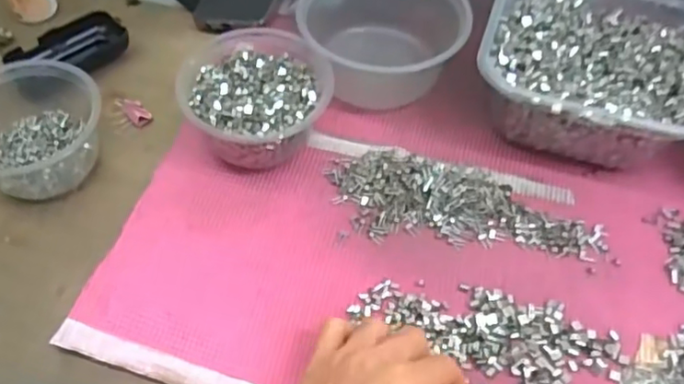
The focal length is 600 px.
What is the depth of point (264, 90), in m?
0.452
